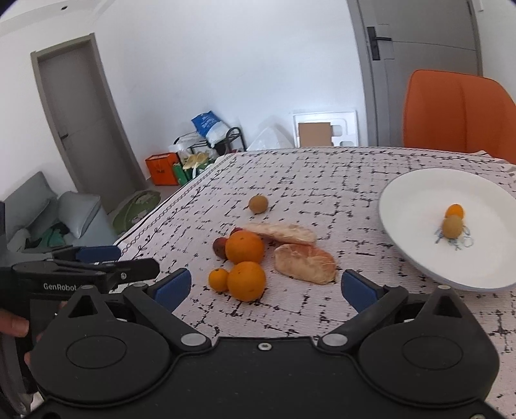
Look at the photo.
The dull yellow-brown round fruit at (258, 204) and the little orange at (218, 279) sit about 13.1cm from each other.
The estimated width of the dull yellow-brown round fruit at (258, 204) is 2.9cm.
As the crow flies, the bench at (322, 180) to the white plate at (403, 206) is 14.6cm.
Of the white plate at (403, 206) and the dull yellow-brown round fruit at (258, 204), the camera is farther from the dull yellow-brown round fruit.
